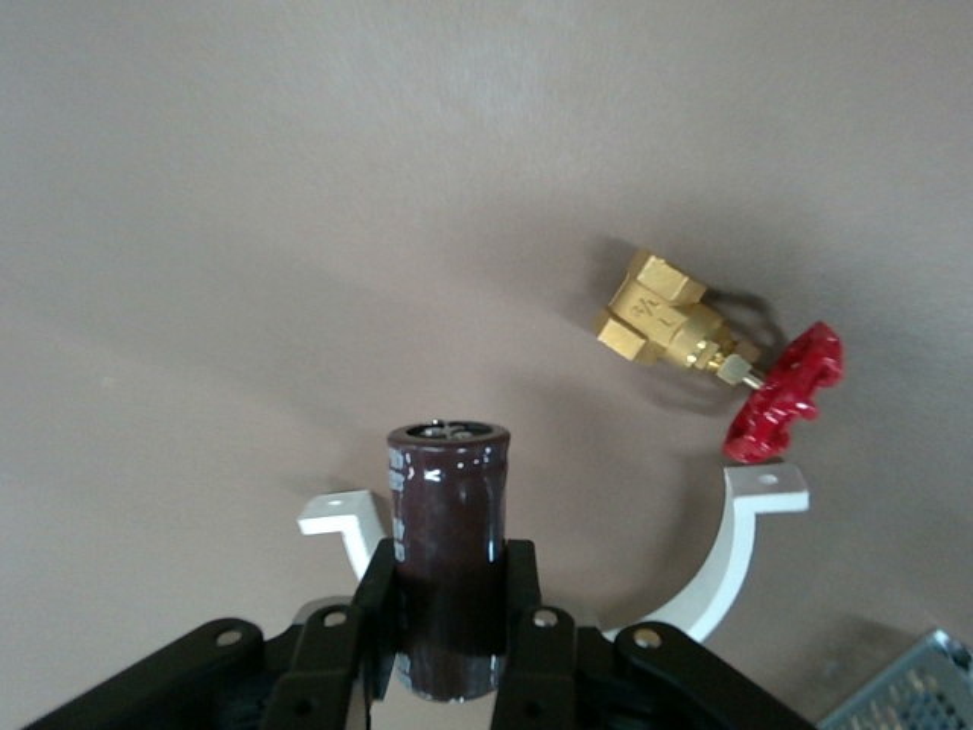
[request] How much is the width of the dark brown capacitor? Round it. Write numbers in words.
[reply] One inch
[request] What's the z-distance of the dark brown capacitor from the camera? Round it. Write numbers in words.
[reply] Five inches
